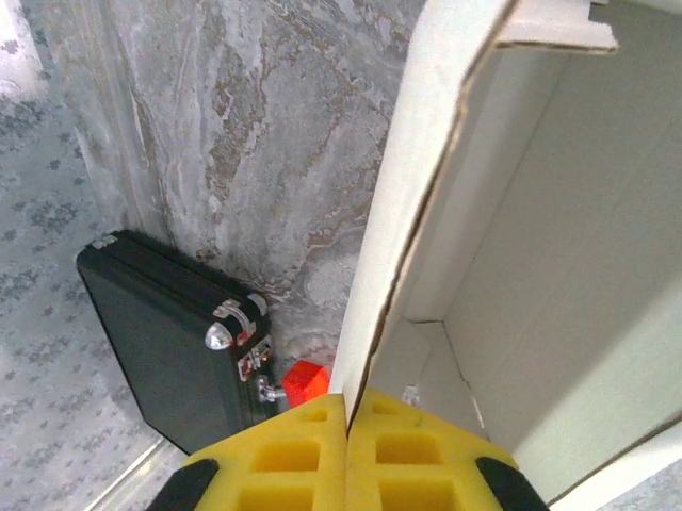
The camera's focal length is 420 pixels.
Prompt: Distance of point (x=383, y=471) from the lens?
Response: roughly 6.0cm

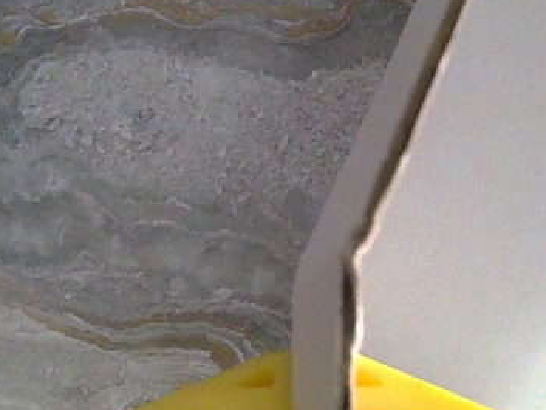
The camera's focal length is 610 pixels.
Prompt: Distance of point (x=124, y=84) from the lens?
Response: roughly 21.2cm

